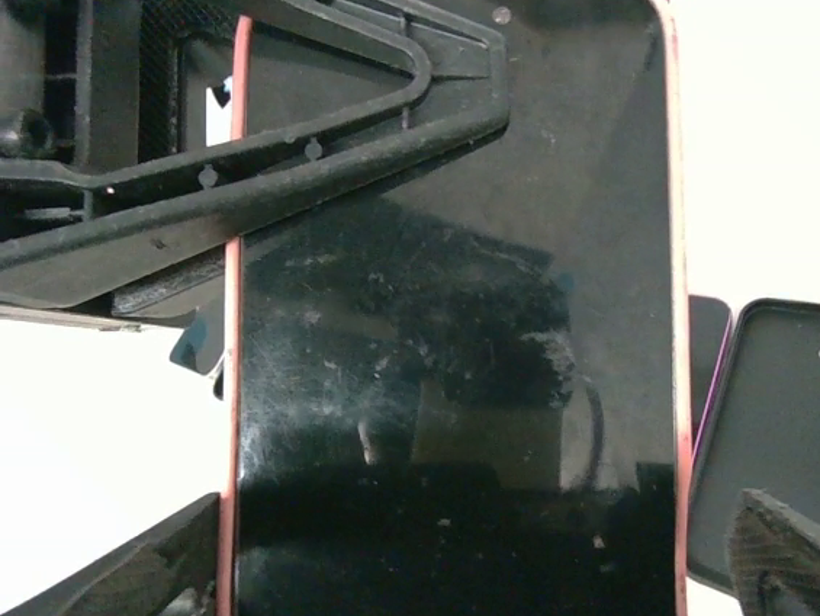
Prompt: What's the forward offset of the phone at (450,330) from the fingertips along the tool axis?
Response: I'd say 0.010 m.

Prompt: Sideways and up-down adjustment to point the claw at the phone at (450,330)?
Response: Shift it 0.005 m to the left and 0.031 m up.

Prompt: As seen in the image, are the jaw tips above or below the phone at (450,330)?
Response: The jaw tips appear below the phone at (450,330) in the image.

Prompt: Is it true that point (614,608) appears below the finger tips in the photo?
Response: Yes.

